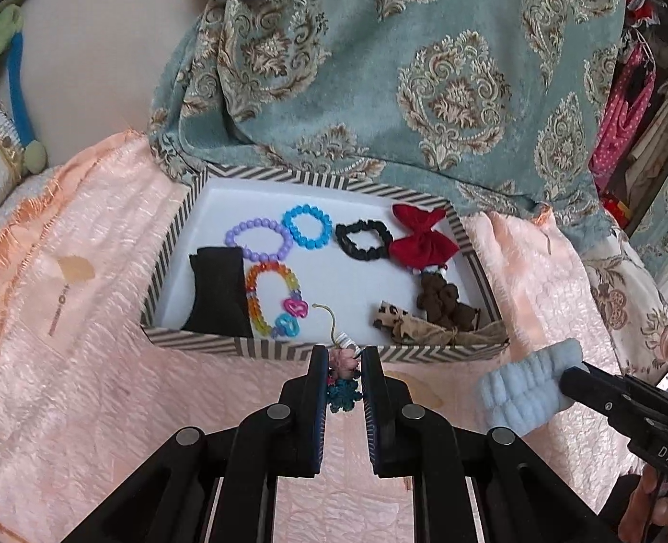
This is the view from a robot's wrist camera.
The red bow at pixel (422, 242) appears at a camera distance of 33.6 centimeters.
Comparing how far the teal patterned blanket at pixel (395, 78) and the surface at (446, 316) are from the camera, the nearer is the surface at (446, 316).
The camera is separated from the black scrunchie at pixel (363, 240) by 34.6 centimeters.
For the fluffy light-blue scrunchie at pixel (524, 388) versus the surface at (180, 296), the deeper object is the surface at (180, 296).
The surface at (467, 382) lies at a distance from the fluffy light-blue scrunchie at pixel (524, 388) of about 11.3 centimeters.
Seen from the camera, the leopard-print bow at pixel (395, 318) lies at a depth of 26.4 centimeters.
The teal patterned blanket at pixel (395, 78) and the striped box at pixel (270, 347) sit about 41.4 centimeters from each other.
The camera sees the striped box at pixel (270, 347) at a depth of 21.0 centimeters.
